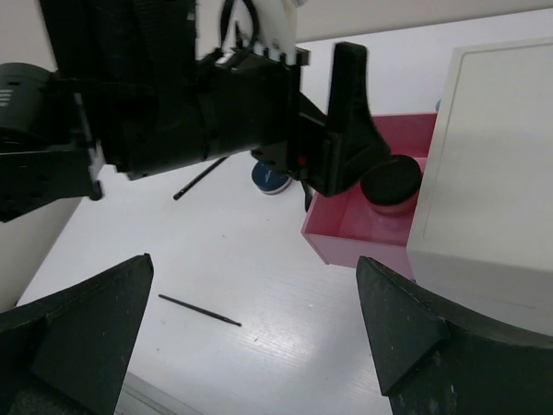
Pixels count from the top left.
Question: how far ahead along the gripper direction is the pink drawer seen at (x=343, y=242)
(1) 2.4 centimetres
(2) 1.1 centimetres
(3) 5.2 centimetres
(4) 11.5 centimetres
Answer: (4) 11.5 centimetres

Question: how much do we shift the wrist sideways to center the fingers on the pink drawer
(1) right 7.5 centimetres
(2) left 7.5 centimetres
Answer: (1) right 7.5 centimetres

